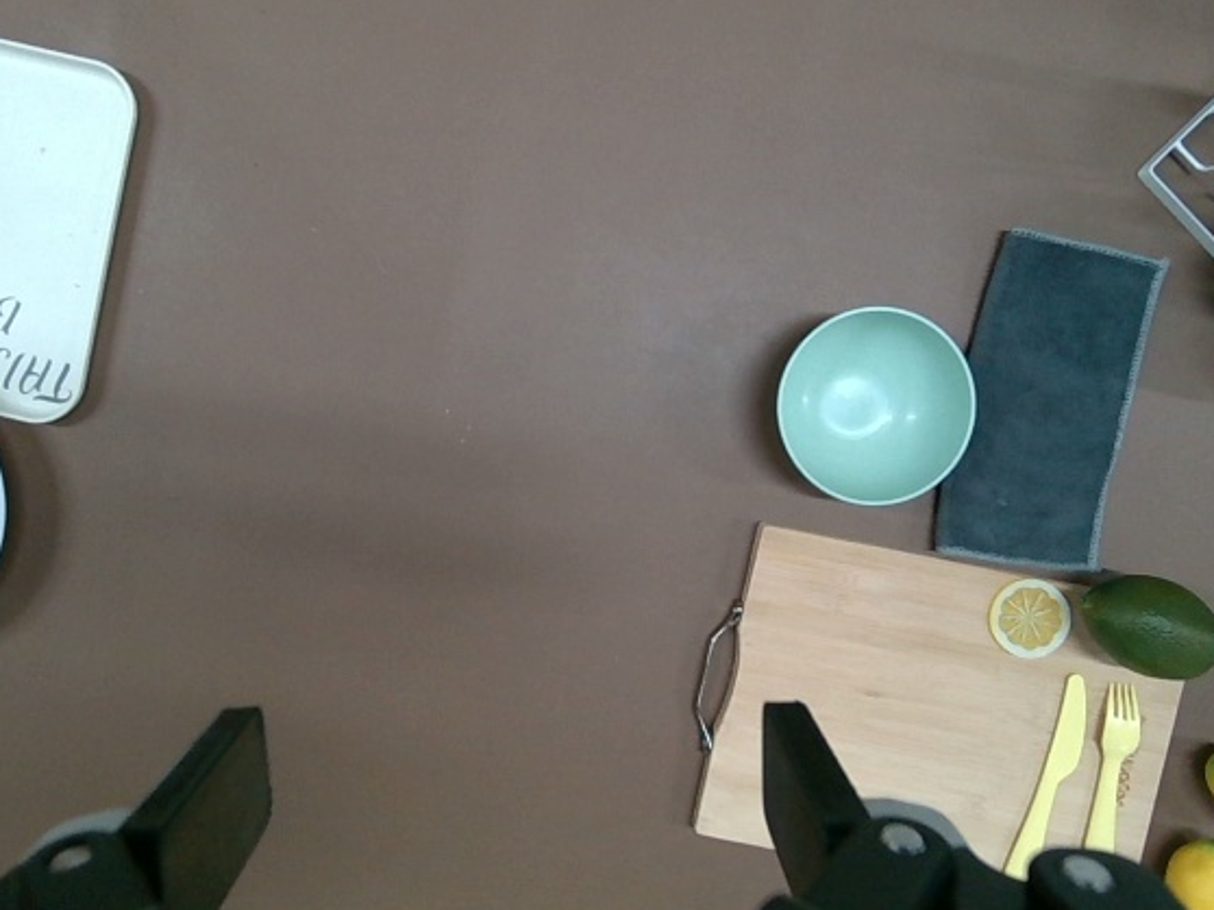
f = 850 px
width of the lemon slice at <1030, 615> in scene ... 0.058 meters
